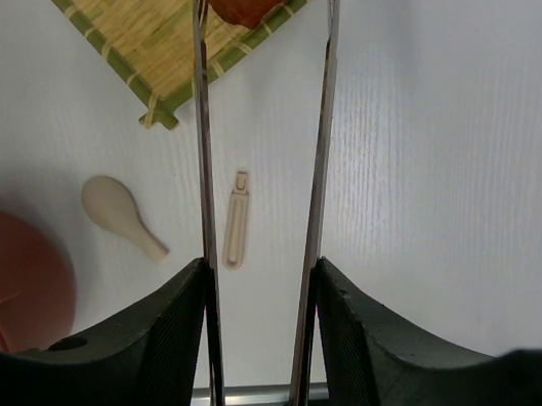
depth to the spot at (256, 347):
32.0 centimeters.
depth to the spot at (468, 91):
26.8 centimeters.
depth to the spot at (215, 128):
27.3 centimeters.
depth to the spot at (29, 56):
25.9 centimeters.
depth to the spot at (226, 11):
23.4 centimeters.
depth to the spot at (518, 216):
29.3 centimeters.
